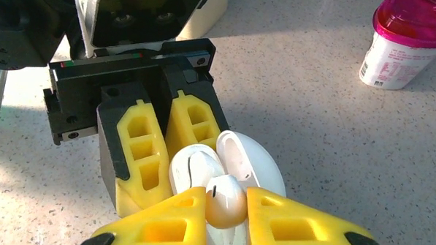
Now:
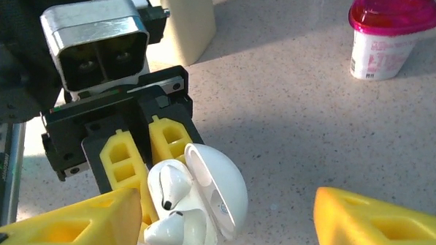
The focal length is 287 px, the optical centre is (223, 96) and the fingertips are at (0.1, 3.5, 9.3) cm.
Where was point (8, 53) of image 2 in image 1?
out of view
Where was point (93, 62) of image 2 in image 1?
[131, 16]
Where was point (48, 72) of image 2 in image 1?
[51, 19]
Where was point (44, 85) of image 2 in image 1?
[45, 33]
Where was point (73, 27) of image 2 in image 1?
out of view
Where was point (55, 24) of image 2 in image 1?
out of view
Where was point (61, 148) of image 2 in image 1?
[67, 110]
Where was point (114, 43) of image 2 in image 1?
out of view
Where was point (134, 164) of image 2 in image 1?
[154, 143]
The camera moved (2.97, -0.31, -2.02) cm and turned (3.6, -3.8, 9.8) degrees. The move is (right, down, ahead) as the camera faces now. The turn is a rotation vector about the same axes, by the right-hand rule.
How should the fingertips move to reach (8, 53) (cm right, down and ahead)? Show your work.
In image 1: out of view, so can't triangulate
Depth: about 21.5 cm
Right of the camera: about -16.3 cm
Down from the camera: about -3.3 cm
From the fingertips = (right, down, depth) - fingertips = (-16.3, -3.3, 21.5) - (0.1, 3.5, 9.3) = (-16.4, -6.8, 12.2) cm
Would the fingertips close on that exact spot? no
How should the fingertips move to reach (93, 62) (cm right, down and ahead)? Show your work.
In image 1: (131, 16)
Lens distortion: small
With the camera's turn undone = (131, 16) rotated by (-3.6, 3.8, -9.8) degrees = (142, 51)
Disparity in x = 142 - 93 = 49 px
Pixels from centre = 142 - 223 = -81 px
Depth = (focal length * move right - pixels from centre * move ahead) / disparity = (287 * 2.97 - (-81) * (-2.02)) / 49 = (852.39 - 163.62) / 49 = 688.77 / 49 = 14.1 cm
Right of the camera = (x - centre x) * depth / focal length = (93 - 223) * 14.1 / 287 = -6.4 cm
Down from the camera = (y - centre y) * depth / focal length = (62 - 96) * 14.1 / 287 = -1.7 cm
From the fingertips = (right, down, depth) - fingertips = (-6.4, -1.7, 14.1) - (0.1, 3.5, 9.3) = (-6.5, -5.2, 4.8) cm
Would the fingertips close on that exact spot? no
